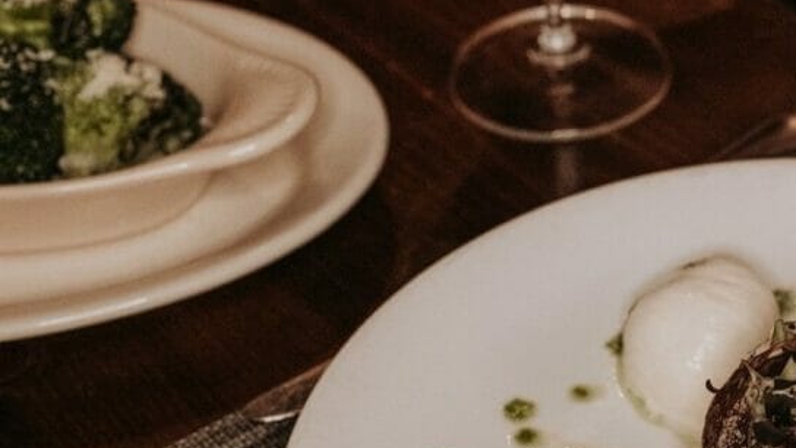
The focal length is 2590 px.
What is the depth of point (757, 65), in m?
1.001
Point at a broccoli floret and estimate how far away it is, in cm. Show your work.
Location: (120, 113)
Edges: (63, 113), (199, 113)
Apparent size = 199 − 63 = 136 px
Real size ≈ 4.7 cm
Depth = focal length × real size / apparent size = 2590 × 4.7 / 136 = 89.5 cm
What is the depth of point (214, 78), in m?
0.933
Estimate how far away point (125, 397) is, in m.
0.868
